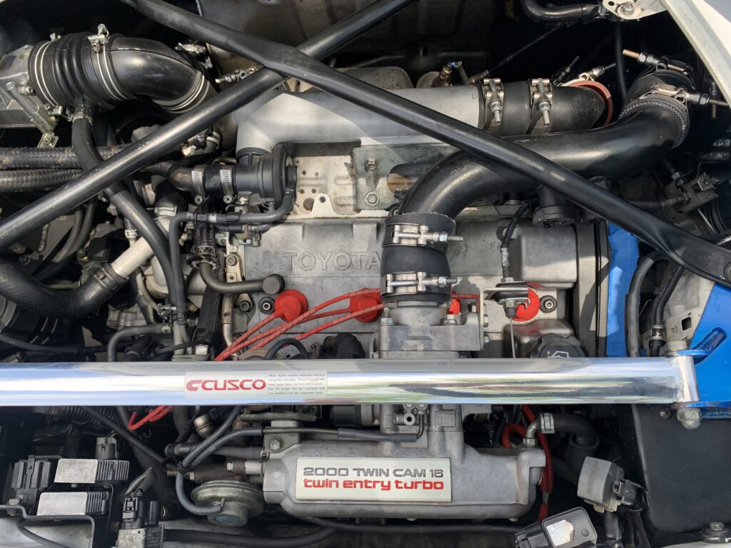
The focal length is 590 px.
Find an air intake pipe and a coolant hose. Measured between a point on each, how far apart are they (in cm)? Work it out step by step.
Air intake pipe: at (492, 178), depth ≈ 65.5 cm
Coolant hose: at (125, 204), depth ≈ 71.9 cm
Gap across the image ≈ 43.3 cm
Depth gap = 71.9 - 65.5 = 6.4 cm
Total distance = sqrt(gap across the image^2 + depth gap^2) = sqrt(43.3^2 + 6.4^2) = 43.8 cm
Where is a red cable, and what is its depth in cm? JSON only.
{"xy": [300, 318], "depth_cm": 71.6}
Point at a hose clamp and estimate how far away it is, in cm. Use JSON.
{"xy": [418, 237], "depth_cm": 64.0}
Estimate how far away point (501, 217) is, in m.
0.77
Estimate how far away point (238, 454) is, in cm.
69.5
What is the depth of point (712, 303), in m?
0.60
